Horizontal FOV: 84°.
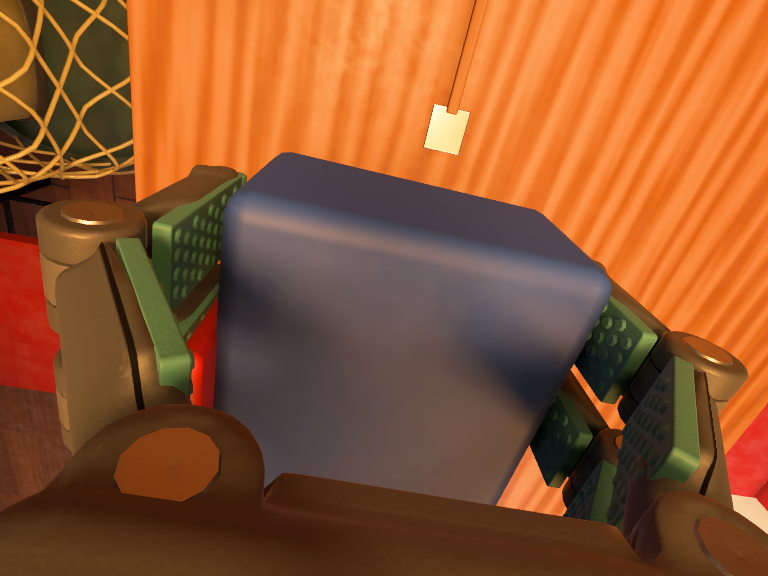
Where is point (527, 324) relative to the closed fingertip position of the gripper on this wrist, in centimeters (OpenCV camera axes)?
(3.2, 0.5, -3.0)

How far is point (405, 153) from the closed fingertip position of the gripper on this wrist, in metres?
0.47

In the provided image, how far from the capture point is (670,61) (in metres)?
0.51

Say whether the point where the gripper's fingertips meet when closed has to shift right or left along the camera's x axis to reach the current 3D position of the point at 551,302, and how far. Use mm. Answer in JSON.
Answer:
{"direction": "right", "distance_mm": 36}

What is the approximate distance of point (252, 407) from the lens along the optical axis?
0.361ft

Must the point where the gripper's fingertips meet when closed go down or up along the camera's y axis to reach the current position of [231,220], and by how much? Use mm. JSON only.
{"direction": "up", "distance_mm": 17}

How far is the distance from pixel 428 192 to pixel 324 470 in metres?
0.09

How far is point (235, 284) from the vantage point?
0.09 metres

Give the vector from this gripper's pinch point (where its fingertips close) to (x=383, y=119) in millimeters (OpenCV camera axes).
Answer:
(-2, -216, 409)

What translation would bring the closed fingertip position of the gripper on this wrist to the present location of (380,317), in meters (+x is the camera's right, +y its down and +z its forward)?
(-0.002, 0.003, -0.031)

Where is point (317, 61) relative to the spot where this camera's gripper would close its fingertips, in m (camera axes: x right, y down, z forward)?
(-0.081, -0.273, 0.379)

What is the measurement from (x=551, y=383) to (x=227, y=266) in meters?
0.08

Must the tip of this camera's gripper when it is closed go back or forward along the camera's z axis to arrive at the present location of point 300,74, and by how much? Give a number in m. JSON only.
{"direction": "forward", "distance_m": 0.385}

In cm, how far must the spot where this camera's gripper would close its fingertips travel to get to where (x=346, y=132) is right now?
46.5

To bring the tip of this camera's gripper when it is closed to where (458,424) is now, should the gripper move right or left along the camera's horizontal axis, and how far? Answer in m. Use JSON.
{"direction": "right", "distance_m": 0.018}

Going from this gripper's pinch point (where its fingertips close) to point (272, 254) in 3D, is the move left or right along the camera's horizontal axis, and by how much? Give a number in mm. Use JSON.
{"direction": "left", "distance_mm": 25}

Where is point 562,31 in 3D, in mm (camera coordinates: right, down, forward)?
(208, -298, 497)

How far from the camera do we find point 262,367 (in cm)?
10.4

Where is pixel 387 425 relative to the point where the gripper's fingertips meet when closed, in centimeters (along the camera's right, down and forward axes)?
(-0.1, 3.3, -1.6)

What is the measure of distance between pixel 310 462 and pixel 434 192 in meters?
0.09
